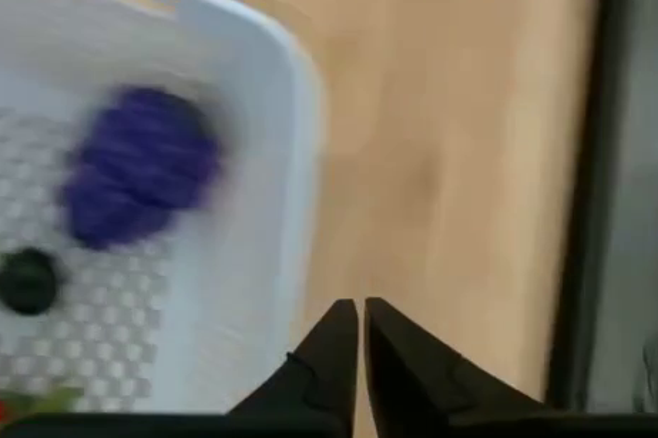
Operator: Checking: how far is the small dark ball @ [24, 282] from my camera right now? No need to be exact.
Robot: Roughly 17 centimetres from the viewpoint.
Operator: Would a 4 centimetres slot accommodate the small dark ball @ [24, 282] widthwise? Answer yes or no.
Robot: Yes.
